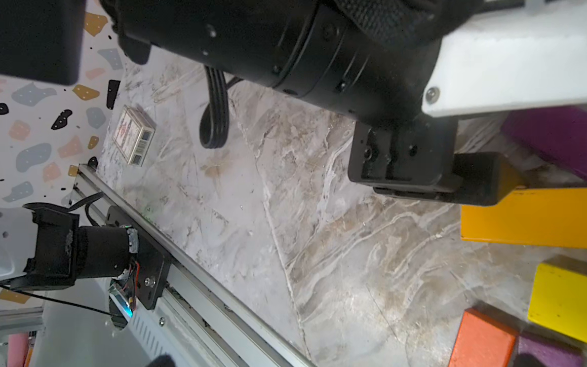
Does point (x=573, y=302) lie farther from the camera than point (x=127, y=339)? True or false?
false
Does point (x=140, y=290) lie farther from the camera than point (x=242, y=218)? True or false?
true
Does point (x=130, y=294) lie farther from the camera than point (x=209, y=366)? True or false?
true
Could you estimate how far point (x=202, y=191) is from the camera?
approximately 43 centimeters
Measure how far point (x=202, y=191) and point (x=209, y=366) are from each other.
approximately 18 centimeters
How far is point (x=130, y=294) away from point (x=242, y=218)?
approximately 23 centimeters
